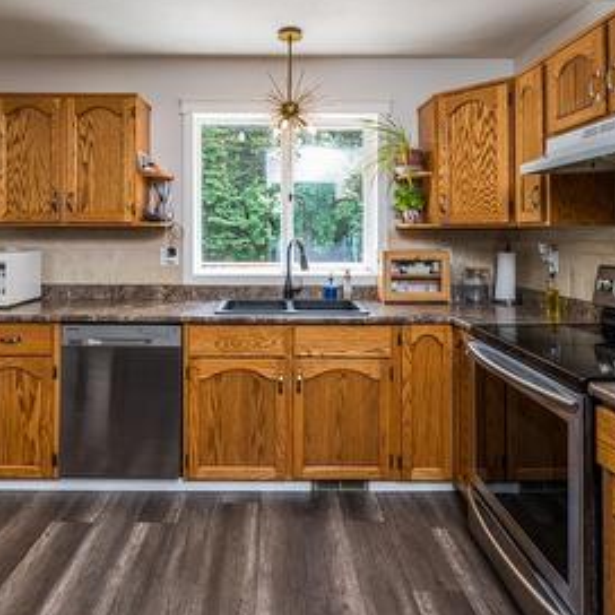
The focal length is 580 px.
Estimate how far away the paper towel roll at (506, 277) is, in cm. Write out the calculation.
Endpoints: (505, 250), (505, 304)
Real span ≈ 30.4 cm
Span in pixels = 304 - 250 = 54 px
Distance from the camera = focal length · real span / span in pixels = 580 · 30.4 / 54 = 326.5 cm
